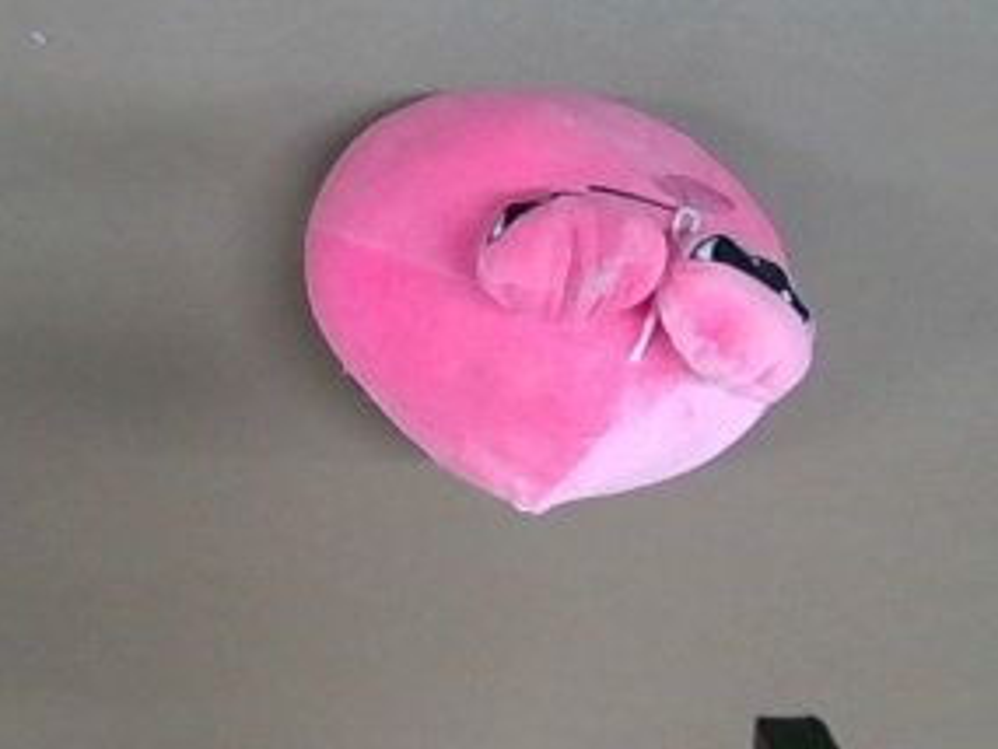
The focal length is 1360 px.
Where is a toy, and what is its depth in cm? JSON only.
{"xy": [551, 285], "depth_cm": 40.3}
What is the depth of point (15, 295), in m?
0.58
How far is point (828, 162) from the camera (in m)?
0.58
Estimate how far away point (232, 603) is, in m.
0.61
